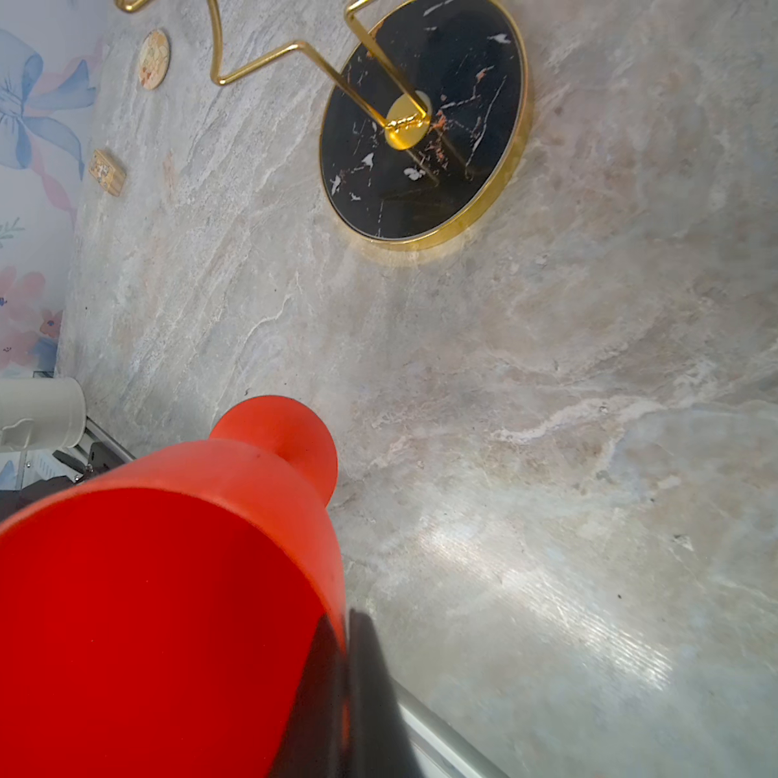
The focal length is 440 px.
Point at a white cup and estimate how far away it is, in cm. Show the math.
Position in the image: (18, 413)
Endpoints: (18, 378), (22, 452)
Span in the image = √((22 - 18)² + (452 - 378)²) = 74 px
True span ≈ 8.6 cm
Depth = focal length · true span / span in the image = 440 · 8.6 / 74 = 51.1 cm
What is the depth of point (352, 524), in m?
0.35
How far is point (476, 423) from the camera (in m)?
0.29
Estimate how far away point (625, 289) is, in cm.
24.6
